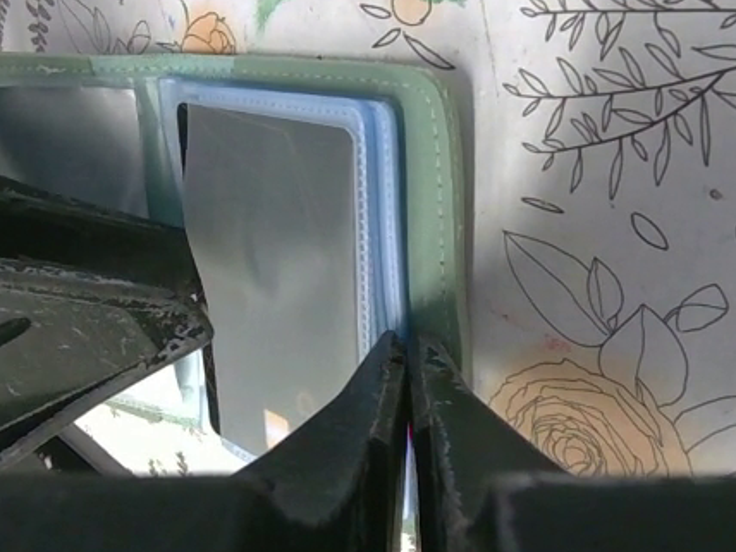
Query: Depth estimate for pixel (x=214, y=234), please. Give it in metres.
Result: Approximately 0.169 m.
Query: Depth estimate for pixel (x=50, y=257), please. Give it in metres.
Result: Approximately 0.174 m.
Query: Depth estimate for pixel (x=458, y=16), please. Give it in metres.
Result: Approximately 0.125 m.
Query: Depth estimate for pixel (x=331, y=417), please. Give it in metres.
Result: Approximately 0.098 m.
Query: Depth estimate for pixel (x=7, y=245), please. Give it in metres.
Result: Approximately 0.172 m.
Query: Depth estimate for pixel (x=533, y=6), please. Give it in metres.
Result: Approximately 0.116 m.
